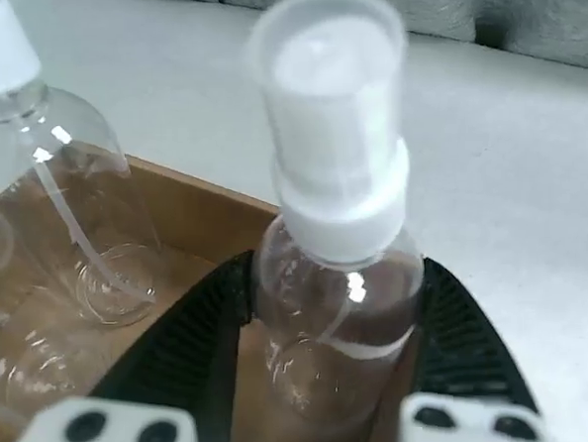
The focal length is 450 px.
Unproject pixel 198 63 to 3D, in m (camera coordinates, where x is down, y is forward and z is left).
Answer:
(-0.119, 0.342, 0.072)

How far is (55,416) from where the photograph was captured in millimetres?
75

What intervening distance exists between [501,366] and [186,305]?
0.241 ft

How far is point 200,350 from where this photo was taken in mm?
99

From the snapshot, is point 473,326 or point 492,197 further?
point 492,197

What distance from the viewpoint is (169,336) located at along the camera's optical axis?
0.336 feet

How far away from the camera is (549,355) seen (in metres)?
0.200

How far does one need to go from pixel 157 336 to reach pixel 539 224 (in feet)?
0.712

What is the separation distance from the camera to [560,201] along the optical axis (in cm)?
25.0

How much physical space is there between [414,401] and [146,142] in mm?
260

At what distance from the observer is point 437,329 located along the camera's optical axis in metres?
0.103

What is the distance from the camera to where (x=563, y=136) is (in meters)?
0.279

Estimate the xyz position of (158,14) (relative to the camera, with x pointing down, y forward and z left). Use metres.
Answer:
(-0.172, 0.377, 0.112)

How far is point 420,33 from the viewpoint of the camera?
0.342 m

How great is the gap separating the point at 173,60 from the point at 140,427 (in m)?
0.320

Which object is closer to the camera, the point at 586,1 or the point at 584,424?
the point at 584,424

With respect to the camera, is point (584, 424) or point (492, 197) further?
point (492, 197)
